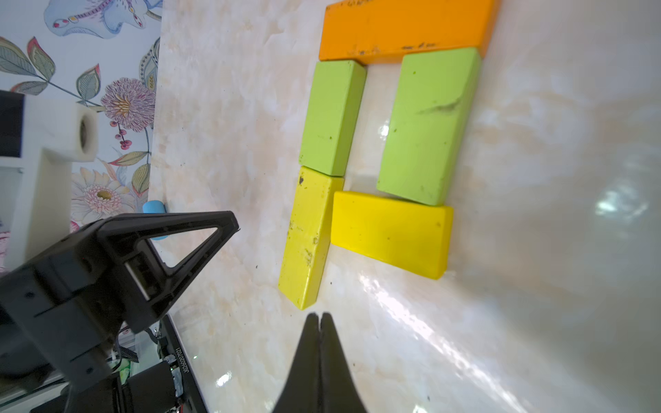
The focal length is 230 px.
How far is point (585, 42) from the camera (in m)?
0.08
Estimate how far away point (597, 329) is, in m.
0.08
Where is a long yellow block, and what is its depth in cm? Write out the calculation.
Pixel: (396, 231)
Edge pixels: (332, 226), (449, 244)
Size in the image = √((449 - 332)² + (244 - 226)²) = 118 px
Real size ≈ 6.2 cm
Distance from the camera = focal length · real size / size in the image = 230 · 6.2 / 118 = 12.1 cm
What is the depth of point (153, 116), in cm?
47.0
